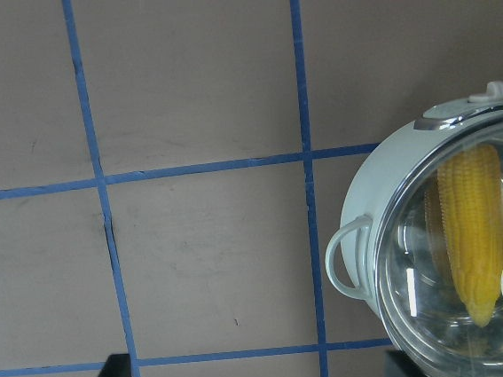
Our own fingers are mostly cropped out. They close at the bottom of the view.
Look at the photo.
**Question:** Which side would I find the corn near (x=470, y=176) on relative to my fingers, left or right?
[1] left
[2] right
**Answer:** [2]

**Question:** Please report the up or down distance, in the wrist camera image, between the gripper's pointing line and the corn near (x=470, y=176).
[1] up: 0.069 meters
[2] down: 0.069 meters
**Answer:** [1]

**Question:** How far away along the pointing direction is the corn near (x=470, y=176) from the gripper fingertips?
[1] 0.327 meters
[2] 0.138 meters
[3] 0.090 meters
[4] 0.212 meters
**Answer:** [4]

